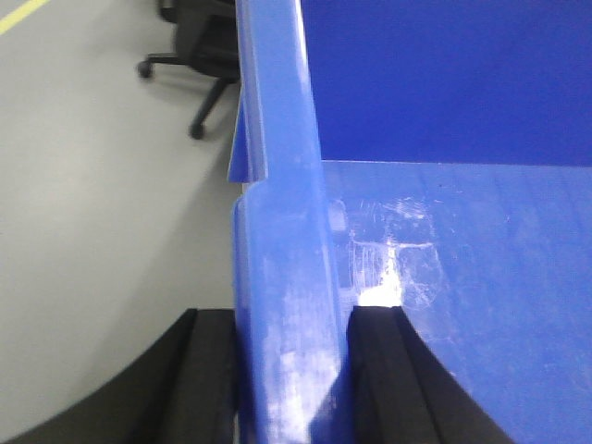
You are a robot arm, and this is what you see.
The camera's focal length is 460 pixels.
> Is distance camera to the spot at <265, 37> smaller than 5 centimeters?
No.
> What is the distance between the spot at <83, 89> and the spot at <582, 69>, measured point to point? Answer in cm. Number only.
167.9
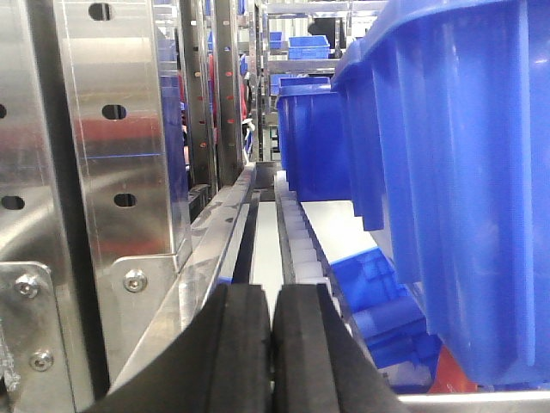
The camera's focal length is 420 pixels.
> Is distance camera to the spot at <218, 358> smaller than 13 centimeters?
Yes.
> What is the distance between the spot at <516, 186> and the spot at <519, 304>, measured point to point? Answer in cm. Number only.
5.0
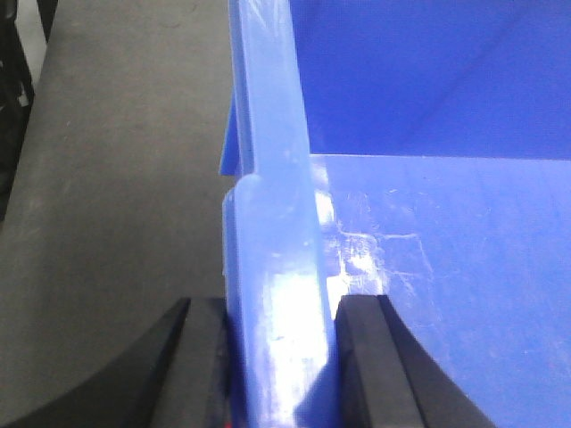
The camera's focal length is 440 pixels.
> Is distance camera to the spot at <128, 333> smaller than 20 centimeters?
No.
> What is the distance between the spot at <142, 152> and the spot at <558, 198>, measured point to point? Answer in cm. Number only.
49.5
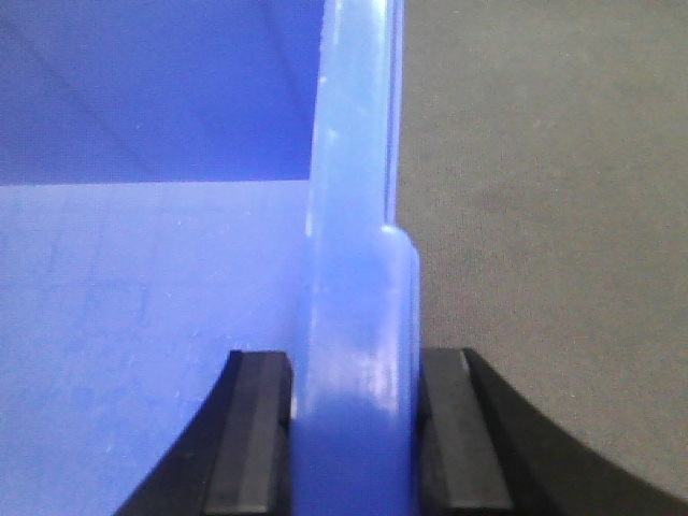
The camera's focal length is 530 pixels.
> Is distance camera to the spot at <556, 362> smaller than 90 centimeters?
Yes.
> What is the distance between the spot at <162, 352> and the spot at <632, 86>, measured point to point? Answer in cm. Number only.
60.5
